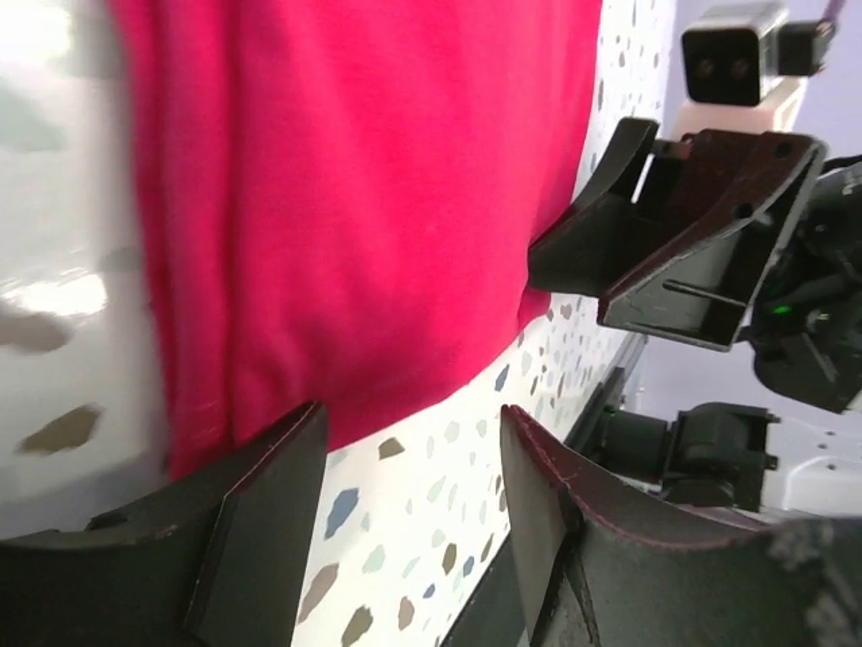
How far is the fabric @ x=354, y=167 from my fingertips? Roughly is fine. 7 centimeters
